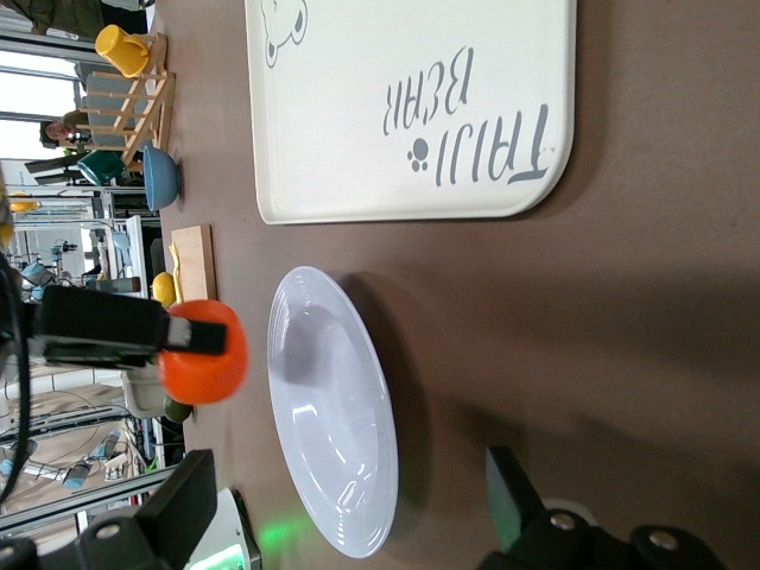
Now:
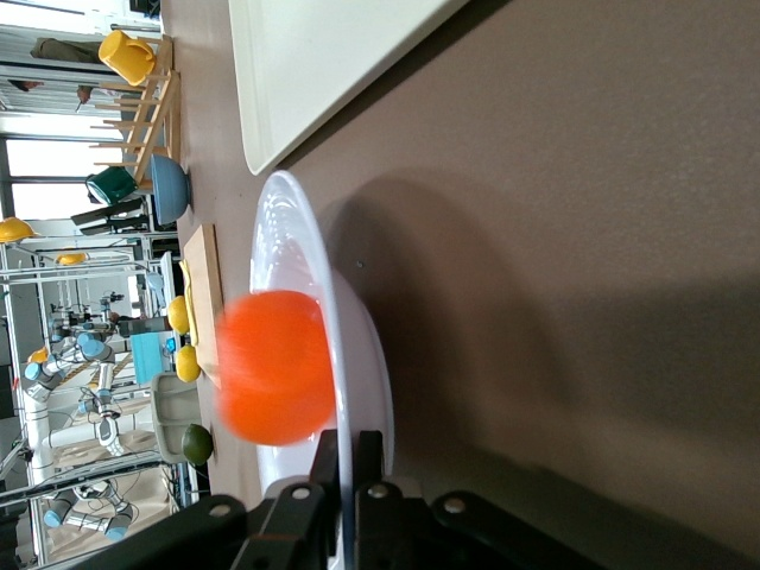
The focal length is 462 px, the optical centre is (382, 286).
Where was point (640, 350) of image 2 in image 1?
[477, 400]
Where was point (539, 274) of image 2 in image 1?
[442, 355]
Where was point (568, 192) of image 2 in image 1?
[456, 323]
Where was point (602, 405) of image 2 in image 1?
[463, 420]
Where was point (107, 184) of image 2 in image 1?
[97, 166]
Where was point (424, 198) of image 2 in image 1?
[389, 294]
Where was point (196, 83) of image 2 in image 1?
[196, 97]
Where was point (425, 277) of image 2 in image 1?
[387, 336]
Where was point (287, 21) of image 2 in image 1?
[301, 129]
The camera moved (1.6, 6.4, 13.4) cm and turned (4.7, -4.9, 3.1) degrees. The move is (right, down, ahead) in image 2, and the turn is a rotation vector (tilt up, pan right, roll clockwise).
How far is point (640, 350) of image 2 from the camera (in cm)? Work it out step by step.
Match in image 1: (477, 400)
Lens distortion: small
With the camera's turn undone = (477, 400) rotated by (-4.7, 4.9, -3.1) degrees = (529, 438)
Parallax in x = 529 - 640 = -111 px
Pixels from centre = 529 - 382 = 147 px
Depth = (focal length * move right - pixels from centre * move ahead) / parallax = (462 * 1.6 - 147 * 13.4) / (-111) = (739.2 - 1969.8) / (-111) = -1230.6 / (-111) = 11.1 cm
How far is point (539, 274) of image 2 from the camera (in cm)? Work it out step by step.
Match in image 1: (442, 355)
Lens distortion: small
With the camera's turn undone = (442, 355) rotated by (-4.7, 4.9, -3.1) degrees = (489, 391)
Parallax in y = 391 - 274 = 117 px
Pixels from centre = 391 - 286 = 105 px
Depth = (focal length * move down - pixels from centre * move ahead) / parallax = (462 * 6.4 - 105 * 13.4) / 117 = (2956.8 - 1407) / 117 = 1549.8 / 117 = 13.2 cm
